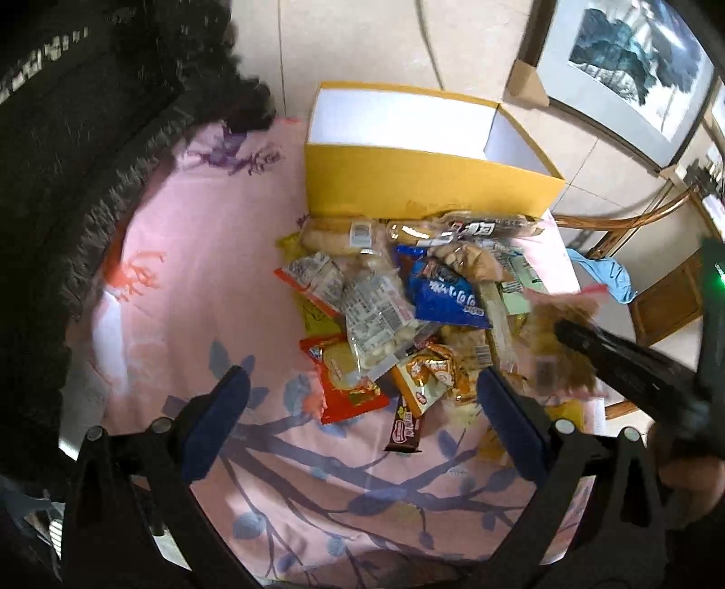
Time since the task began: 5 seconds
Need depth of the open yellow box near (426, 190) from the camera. 0.301m
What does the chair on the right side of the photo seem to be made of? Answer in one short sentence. It seems to be made of wood.
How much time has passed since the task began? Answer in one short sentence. 5 seconds have passed since the task began.
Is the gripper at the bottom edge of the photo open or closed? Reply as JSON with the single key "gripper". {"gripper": "open"}
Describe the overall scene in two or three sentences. A pile of assorted packaged snacks lies on a table with a pink cloth patterned with branches and leaves. Behind the pile is an open box with yellow sides and a white interior. Dark gripper fingers reach in from the bottom of the view, and there is a framed picture and a wooden chair in the background.
